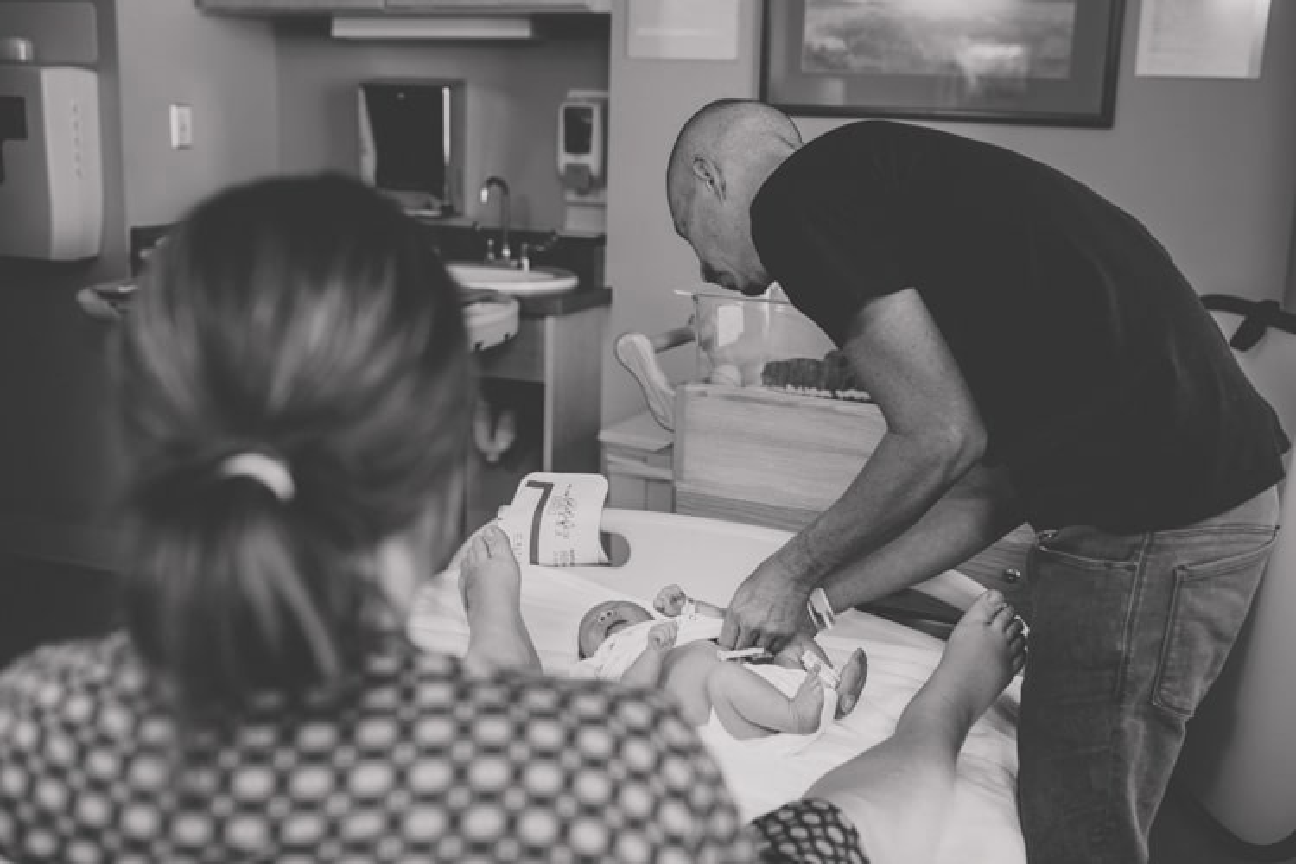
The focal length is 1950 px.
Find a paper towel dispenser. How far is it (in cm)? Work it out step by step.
Position in the image: (413, 142)
Endpoints: (396, 80), (434, 215)
Apparent span = √((434 − 396)² + (215 − 80)²) = 140 px
Real span ≈ 29.9 cm
Distance from the camera = focal length × real span ÷ apparent span = 1950 × 29.9 ÷ 140 = 416.5 cm
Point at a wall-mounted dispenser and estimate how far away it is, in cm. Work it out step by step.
Position in the image: (584, 159)
Endpoints: (583, 90), (584, 232)
Apparent span = √((584 − 583)² + (232 − 90)²) = 142 px
Real span ≈ 29.0 cm
Distance from the camera = focal length × real span ÷ apparent span = 1950 × 29.0 ÷ 142 = 398.2 cm
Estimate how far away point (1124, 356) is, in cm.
237.2
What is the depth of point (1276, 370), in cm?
311.6
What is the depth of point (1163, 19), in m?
3.42
